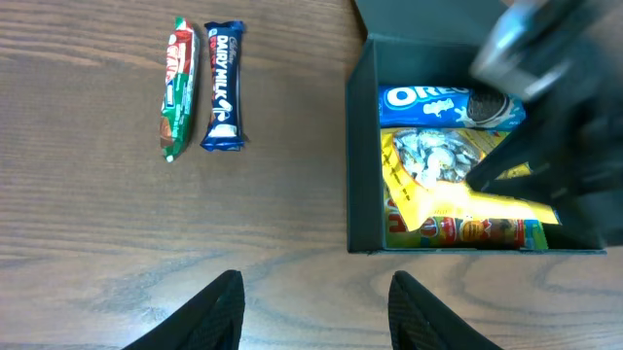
L/R offset to the yellow packet near <429, 156>: 103 millimeters right
axial distance tip to the yellow packet near <429, 156>: 189 millimeters
lateral correction for the blue Oreo pack near <414, 106>: right
camera depth of the blue Oreo pack near <414, 106>: 302 millimeters
